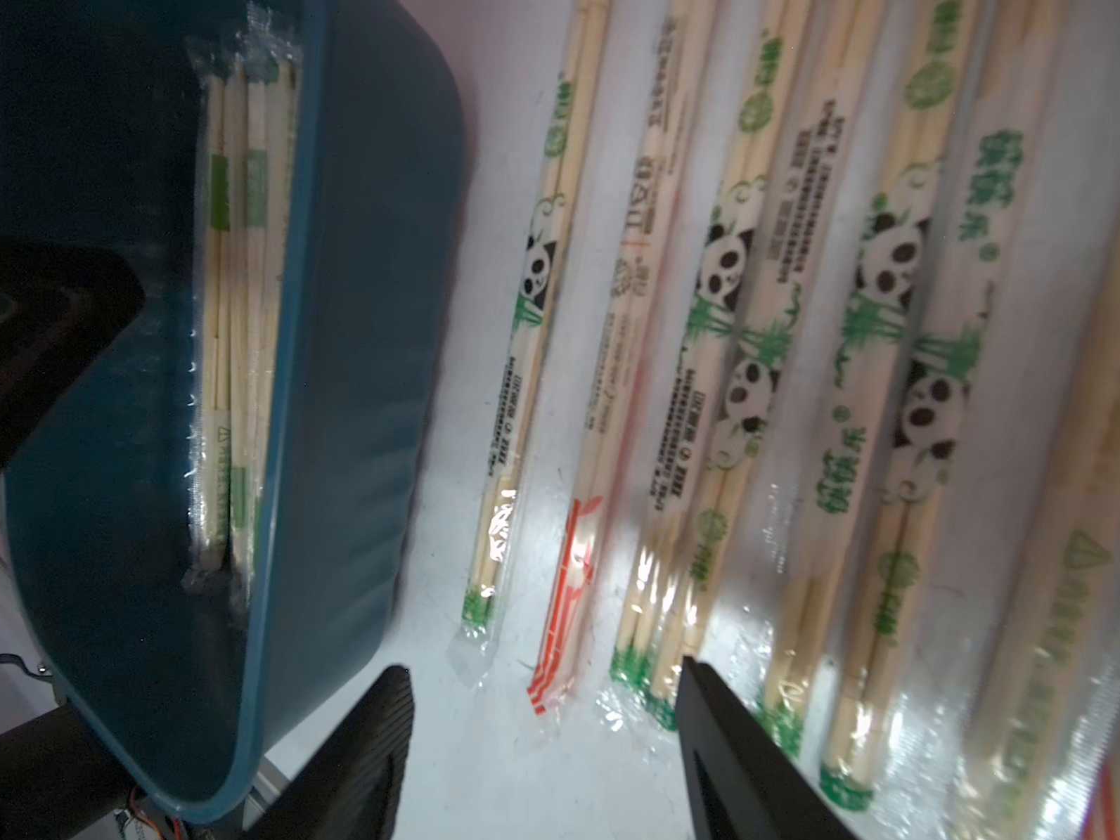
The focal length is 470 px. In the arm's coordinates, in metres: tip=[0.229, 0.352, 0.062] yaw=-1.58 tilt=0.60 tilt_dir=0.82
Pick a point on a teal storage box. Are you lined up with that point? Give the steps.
Teal storage box: at (187, 689)
Spot straight below the gripper: (632, 598)
Gap right in the picture: about -0.161 m
Gap up in the picture: about -0.050 m
Picture right, in the arm's axes = (cos(yaw), sin(yaw)) = (cos(-1.58), sin(-1.58)) = (-0.009, -1.000)
Picture up, in the arm's axes = (-sin(yaw), cos(yaw)) = (1.000, -0.009)
Move = gap right * picture right + gap up * picture up = -0.161 * (-0.009, -1.000) + (-0.050) * (1.000, -0.009) = (-0.049, 0.161) m
New position = tip + move = (0.229, 0.352) + (-0.049, 0.161) = (0.180, 0.513) m
Length of the move = sqrt((-0.049)^2 + 0.161^2) = 0.168 m
Lined up (within 0.02 m)? 0.168 >= 0.02, so no
